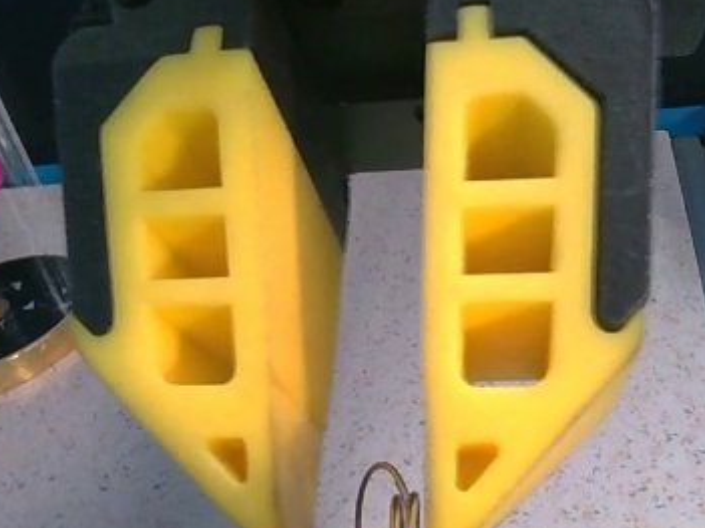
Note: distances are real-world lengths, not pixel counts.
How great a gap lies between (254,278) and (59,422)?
0.420m

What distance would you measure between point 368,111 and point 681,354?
1.075 ft

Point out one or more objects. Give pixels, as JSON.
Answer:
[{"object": "small split ring", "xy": [388, 522]}]

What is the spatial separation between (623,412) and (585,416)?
0.317m

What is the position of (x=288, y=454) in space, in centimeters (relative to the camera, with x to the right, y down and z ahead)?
(-0.9, 2.6, 10.4)

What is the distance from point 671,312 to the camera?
442 mm

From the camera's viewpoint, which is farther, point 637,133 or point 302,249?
point 302,249

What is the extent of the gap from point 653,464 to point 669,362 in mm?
75

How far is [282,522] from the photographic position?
0.323 feet

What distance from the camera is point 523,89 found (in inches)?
3.62

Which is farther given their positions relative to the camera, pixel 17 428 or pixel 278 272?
pixel 17 428

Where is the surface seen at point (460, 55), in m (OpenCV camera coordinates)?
(0.013, -0.024, 0.094)

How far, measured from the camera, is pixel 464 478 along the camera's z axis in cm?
9.1

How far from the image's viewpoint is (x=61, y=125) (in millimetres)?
104

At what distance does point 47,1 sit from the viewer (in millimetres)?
781

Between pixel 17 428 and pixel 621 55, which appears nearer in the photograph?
pixel 621 55

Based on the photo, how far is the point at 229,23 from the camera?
0.104 metres

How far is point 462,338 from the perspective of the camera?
0.093 metres
